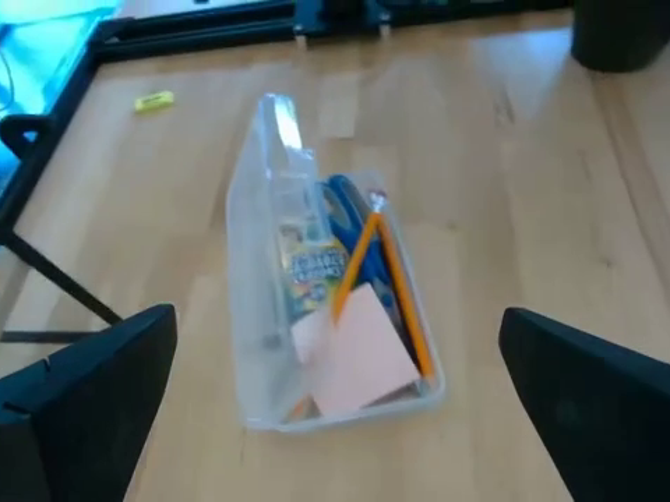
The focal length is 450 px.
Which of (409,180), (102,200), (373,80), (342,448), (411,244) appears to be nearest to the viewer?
(342,448)

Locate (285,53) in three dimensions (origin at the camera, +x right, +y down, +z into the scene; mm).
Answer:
(-66, -260, 591)

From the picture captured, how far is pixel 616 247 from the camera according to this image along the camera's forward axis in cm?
37.9

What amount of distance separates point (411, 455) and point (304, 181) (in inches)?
7.81

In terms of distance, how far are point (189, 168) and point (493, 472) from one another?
1.336ft

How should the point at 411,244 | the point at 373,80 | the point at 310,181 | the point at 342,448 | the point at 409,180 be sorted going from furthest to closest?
the point at 373,80 → the point at 409,180 → the point at 411,244 → the point at 342,448 → the point at 310,181

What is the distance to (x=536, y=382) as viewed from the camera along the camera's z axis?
0.097m

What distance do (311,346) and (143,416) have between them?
26.6cm

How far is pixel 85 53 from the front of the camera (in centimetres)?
63.0

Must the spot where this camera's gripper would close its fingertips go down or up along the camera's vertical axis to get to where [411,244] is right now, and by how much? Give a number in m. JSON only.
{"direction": "up", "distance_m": 0.025}

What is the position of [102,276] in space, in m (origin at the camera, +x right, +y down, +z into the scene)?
(-0.231, 0.026, 0.429)

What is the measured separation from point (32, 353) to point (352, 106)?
1.357ft

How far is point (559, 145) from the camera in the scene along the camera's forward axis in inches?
17.58

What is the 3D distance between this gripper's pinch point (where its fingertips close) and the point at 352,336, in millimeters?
234

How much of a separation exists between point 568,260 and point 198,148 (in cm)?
39.0

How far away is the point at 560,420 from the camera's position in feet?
0.295

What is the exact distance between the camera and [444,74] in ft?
1.721

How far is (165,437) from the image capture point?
33.7 centimetres

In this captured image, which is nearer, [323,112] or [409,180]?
[409,180]

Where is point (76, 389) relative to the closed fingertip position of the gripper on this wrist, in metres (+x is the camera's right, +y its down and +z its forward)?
(-0.040, 0.001, -0.044)

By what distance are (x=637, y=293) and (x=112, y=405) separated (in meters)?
0.386

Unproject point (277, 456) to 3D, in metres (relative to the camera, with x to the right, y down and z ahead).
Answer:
(-0.042, 0.148, 0.320)

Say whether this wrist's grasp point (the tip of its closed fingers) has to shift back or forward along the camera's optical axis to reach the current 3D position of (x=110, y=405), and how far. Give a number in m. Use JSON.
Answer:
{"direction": "back", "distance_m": 0.033}

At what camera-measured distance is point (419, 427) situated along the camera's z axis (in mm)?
321

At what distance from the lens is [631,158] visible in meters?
0.427

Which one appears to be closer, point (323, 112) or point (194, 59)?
point (323, 112)

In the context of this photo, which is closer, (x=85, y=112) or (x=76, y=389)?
(x=76, y=389)
